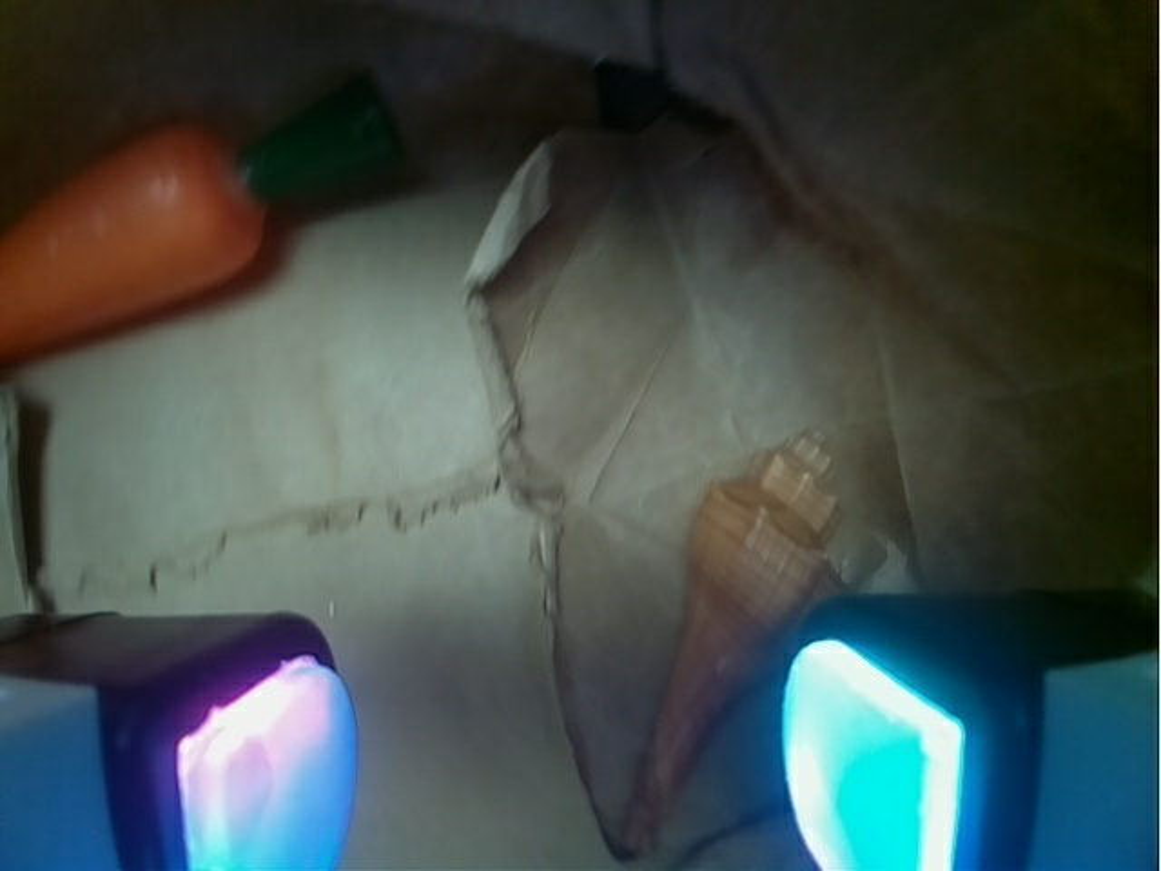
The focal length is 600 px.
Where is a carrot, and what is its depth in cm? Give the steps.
Position in the image: (158, 222)
Endpoints: (79, 177), (146, 312)
Size in the image = √((146 − 79)² + (312 − 177)²) = 151 px
Actual size ≈ 3.0 cm
Depth = focal length × actual size / size in the image = 600 × 3.0 / 151 = 11.9 cm
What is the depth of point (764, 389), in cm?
13.1
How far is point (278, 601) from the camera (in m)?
0.12
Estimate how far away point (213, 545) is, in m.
0.12
